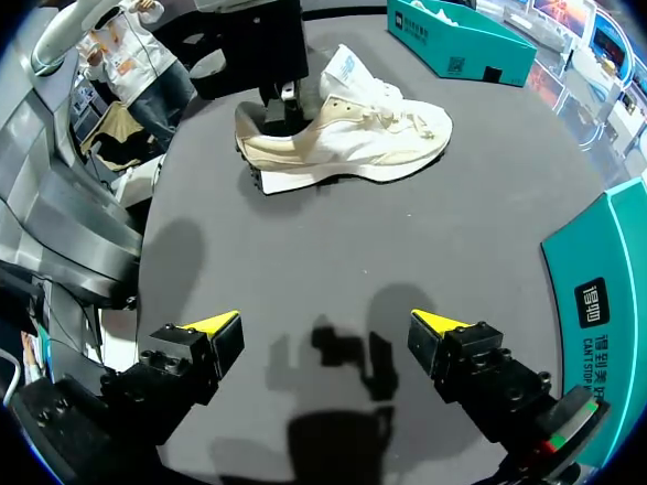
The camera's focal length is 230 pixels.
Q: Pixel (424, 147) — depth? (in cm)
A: 26
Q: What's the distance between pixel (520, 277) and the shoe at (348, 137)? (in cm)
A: 28
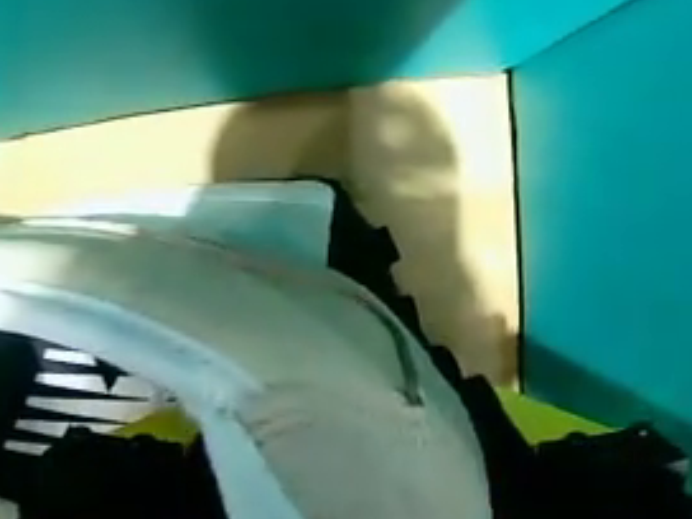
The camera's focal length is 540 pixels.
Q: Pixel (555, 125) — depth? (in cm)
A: 12
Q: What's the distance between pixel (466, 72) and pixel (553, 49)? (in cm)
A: 3
